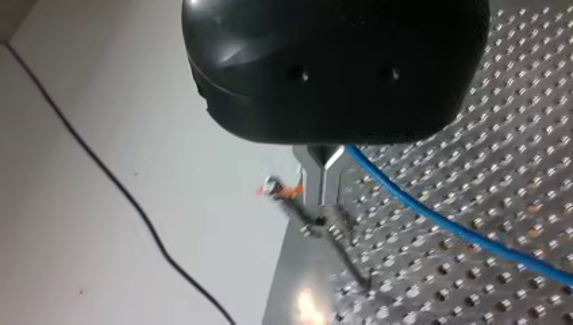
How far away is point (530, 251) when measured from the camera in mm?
297

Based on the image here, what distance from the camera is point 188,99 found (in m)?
0.516

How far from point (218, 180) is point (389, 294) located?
21.1 cm

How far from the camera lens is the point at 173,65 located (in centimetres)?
55.8

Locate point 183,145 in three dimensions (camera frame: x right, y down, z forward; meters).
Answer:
(-0.125, -0.035, 0.477)

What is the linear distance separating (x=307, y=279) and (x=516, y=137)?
21.0 cm

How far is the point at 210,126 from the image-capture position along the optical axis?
0.479 metres

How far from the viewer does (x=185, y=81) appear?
53.4 cm

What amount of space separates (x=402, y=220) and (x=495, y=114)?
0.415 feet

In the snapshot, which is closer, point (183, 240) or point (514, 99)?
point (514, 99)

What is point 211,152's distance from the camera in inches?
17.99

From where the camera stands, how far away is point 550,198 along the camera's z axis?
31.0cm

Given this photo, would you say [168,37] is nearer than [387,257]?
No

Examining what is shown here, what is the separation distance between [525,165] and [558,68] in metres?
0.105

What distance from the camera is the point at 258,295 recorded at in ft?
1.152

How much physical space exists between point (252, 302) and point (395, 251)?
0.128m

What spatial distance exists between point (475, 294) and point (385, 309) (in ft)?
0.209

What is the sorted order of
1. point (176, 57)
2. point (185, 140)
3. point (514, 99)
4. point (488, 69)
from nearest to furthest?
point (514, 99)
point (488, 69)
point (185, 140)
point (176, 57)

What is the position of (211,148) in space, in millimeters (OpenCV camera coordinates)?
(-89, -30, 460)

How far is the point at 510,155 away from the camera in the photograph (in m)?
0.337

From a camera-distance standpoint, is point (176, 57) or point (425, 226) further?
point (176, 57)

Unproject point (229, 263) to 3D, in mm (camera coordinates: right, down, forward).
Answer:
(-57, 81, 377)

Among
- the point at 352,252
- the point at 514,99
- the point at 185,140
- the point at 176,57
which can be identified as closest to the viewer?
the point at 352,252
